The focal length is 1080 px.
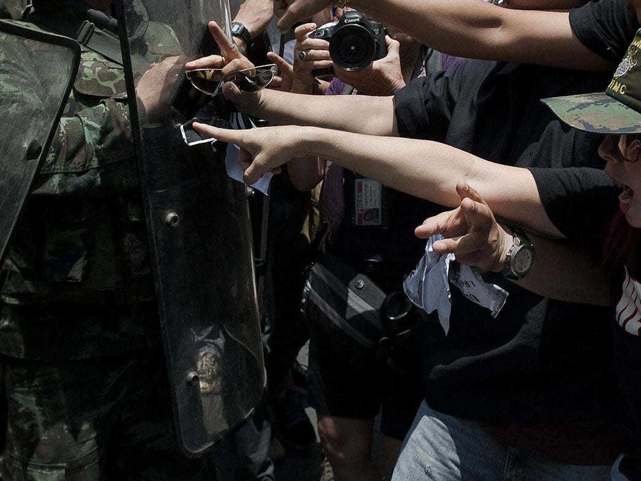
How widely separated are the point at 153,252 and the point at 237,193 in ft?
1.08

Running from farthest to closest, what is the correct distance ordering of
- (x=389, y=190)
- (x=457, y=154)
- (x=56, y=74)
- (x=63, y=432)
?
(x=389, y=190) > (x=63, y=432) > (x=457, y=154) > (x=56, y=74)

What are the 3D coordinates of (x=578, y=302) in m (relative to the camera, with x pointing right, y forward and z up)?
(0.48, 2.00, -0.12)

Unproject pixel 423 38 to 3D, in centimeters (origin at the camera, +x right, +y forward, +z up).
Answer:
(21, 219, 41)

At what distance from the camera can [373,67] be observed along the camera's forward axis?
108 inches

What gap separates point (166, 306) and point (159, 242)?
130 mm

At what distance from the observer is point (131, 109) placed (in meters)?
2.06

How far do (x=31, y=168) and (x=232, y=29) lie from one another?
761 millimetres

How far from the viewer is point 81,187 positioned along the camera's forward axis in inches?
91.2

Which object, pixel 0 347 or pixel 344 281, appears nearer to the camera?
pixel 0 347

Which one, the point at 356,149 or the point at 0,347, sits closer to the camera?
the point at 356,149

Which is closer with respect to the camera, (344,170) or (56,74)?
(56,74)

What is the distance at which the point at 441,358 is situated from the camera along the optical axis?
7.08ft

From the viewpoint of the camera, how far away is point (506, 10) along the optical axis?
6.81ft

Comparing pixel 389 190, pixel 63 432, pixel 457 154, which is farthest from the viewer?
pixel 389 190

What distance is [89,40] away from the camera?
2403 millimetres

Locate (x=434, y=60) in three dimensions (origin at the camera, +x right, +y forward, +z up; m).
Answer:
(0.34, 3.14, 0.53)

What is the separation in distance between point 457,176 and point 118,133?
79 cm

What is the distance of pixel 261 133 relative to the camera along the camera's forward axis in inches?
77.3

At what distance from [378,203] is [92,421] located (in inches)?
37.1

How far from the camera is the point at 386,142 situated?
1.99 m

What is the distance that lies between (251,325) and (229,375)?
0.48ft

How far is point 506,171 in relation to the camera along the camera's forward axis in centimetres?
196
